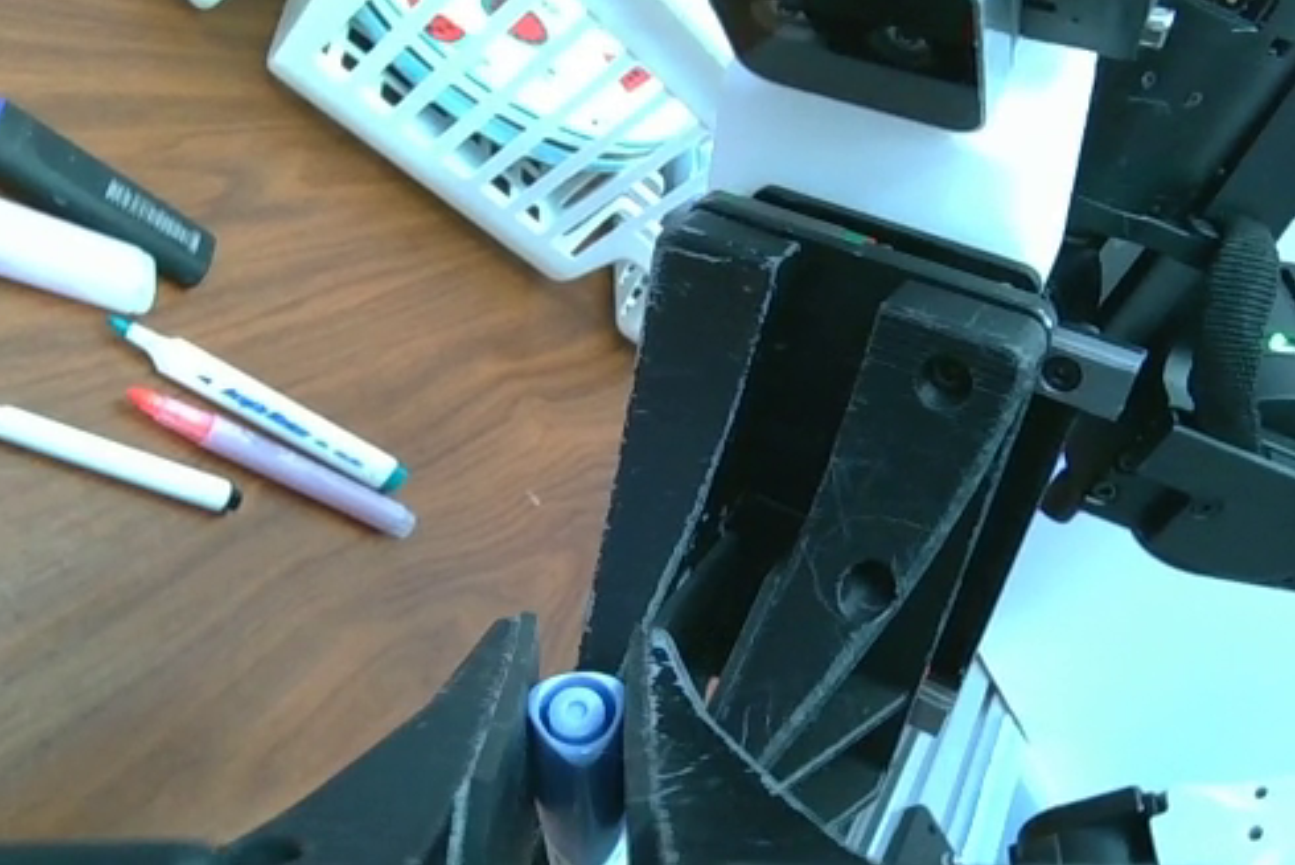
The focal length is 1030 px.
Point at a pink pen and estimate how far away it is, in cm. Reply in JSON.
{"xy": [204, 427], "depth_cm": 32.5}
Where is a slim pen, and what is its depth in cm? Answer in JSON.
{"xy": [17, 427], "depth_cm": 28.2}
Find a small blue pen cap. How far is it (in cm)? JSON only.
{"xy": [580, 704], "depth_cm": 12.3}
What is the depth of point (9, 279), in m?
0.303
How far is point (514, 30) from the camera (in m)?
0.465
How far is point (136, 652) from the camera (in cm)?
28.6
